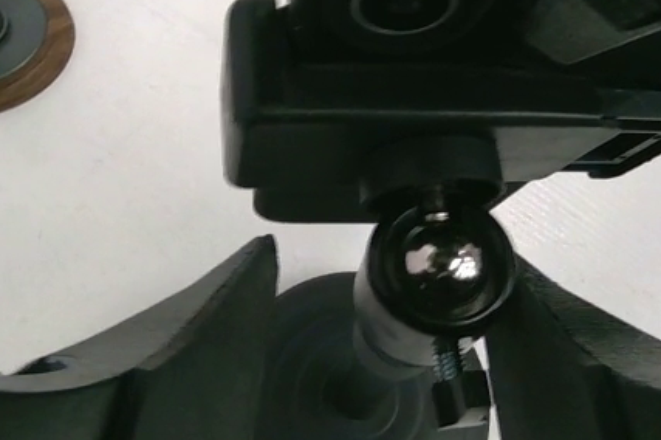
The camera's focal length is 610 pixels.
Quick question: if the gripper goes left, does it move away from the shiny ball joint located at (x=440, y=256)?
yep
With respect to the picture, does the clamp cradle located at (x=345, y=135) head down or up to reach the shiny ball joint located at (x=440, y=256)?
down
